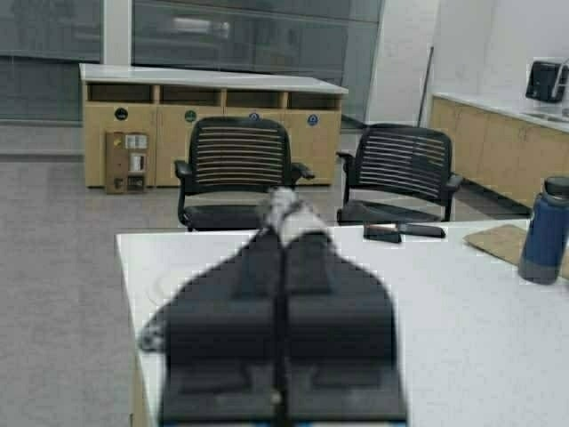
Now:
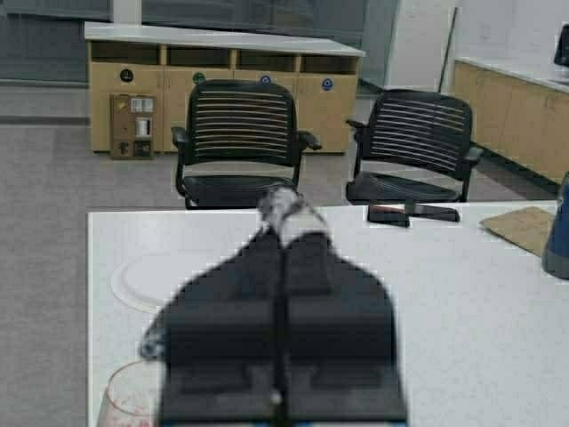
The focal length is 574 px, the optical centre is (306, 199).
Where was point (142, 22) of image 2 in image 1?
[132, 64]
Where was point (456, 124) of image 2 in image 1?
[437, 154]
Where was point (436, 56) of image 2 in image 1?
[414, 92]
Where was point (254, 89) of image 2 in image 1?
[249, 124]
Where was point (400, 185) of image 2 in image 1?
[388, 212]
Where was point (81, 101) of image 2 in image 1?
[74, 139]
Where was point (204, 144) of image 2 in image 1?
[204, 176]
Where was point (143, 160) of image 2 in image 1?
[136, 194]
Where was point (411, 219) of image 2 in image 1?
[402, 235]
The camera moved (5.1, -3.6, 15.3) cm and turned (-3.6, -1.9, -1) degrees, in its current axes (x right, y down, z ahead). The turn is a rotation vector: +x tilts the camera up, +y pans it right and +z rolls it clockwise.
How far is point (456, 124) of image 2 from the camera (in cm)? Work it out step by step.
Same point in image 1: (437, 154)
Lens distortion: small
Corrected for the turn = (437, 154) rotated by (3.6, 1.9, 1) degrees = (459, 119)
Shift in y = 119 − 124 = -5 px, too small to triangulate
Depth by eye ≈ 226.8 cm
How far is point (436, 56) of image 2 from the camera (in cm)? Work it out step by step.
Same point in image 1: (414, 92)
Lens distortion: small
Corrected for the turn = (414, 92) rotated by (3.6, 1.9, 1) degrees = (438, 55)
Shift in x = 438 − 436 = 2 px, too small to triangulate
Depth by eye ≈ 538.2 cm
